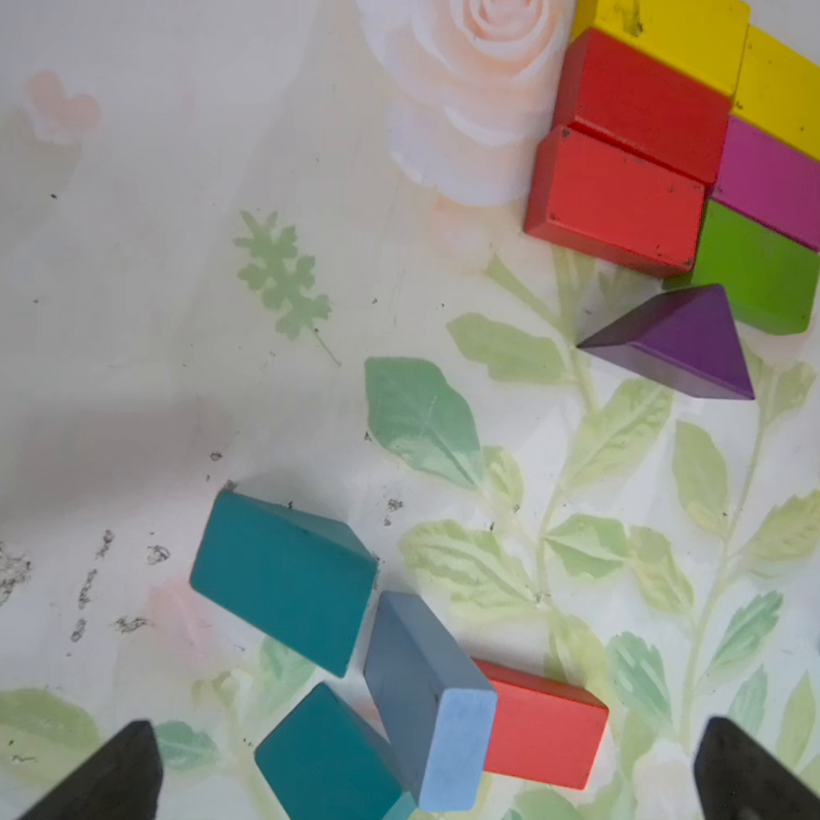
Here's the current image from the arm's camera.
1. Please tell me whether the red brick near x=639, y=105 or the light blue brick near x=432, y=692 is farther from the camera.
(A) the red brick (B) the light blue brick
A
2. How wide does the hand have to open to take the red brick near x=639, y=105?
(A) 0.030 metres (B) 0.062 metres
A
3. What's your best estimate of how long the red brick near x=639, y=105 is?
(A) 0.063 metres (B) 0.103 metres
A
